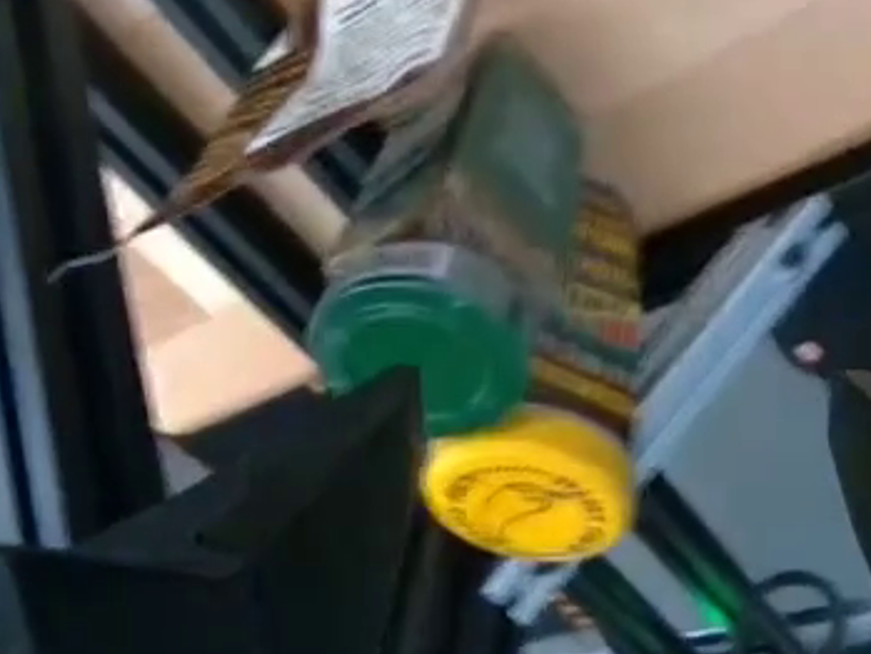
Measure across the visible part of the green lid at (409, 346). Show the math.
Real span ≈ 4.5 cm
Edge pixels: (319, 302), (519, 399)
Span in pixels = √((519 - 319)² + (399 - 302)²) = 222 px
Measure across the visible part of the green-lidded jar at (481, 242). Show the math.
Real span ≈ 5.1 cm
Edge pixels: (365, 188), (559, 279)
Span in pixels = √((559 - 365)² + (279 - 188)²) = 214 px
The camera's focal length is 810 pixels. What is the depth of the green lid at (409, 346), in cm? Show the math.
Distance from the camera = focal length × real span / span in pixels = 810 × 4.5 / 222 = 16.4 cm
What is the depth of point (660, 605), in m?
0.392
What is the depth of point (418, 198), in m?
0.174
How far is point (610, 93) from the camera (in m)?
0.238
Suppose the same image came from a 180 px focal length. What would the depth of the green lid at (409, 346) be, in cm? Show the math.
Distance from the camera = focal length × real span / span in pixels = 180 × 4.5 / 222 = 3.6 cm
